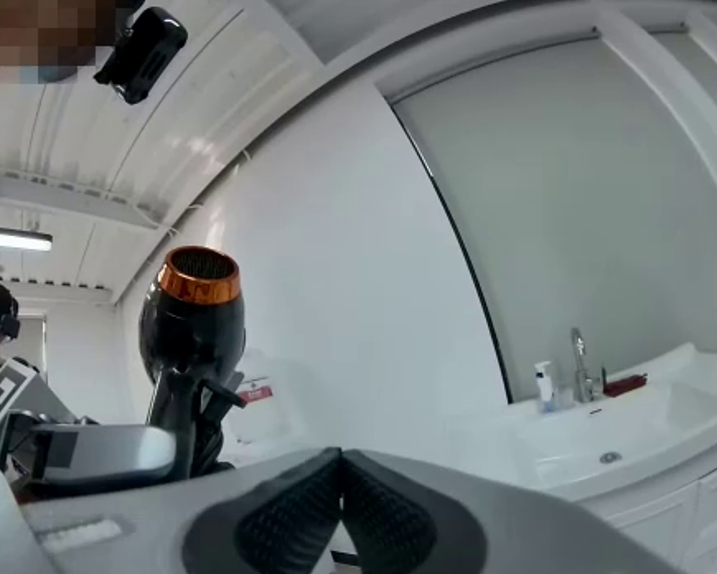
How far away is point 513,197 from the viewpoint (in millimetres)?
1067

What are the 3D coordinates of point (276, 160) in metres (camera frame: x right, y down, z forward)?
(-0.529, -0.857, 1.565)

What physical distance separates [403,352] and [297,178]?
3.779ft

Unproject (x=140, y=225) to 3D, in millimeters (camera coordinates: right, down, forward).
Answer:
(-1934, -643, 1795)

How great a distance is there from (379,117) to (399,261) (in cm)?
82.7

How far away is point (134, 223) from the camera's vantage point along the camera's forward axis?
1.746 meters

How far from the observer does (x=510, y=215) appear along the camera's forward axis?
1.060 meters

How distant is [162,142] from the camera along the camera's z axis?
56.24 inches

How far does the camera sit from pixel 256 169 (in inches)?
64.84

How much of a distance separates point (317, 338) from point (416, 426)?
612 mm

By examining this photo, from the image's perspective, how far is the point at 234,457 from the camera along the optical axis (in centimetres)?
88.3

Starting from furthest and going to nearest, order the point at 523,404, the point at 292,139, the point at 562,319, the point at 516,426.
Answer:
the point at 292,139, the point at 562,319, the point at 523,404, the point at 516,426

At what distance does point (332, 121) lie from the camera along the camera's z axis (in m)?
1.407

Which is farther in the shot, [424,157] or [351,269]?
[424,157]

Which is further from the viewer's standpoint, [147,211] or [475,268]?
[147,211]

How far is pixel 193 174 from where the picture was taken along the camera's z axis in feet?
5.694

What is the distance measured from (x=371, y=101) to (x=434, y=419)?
1.655 meters
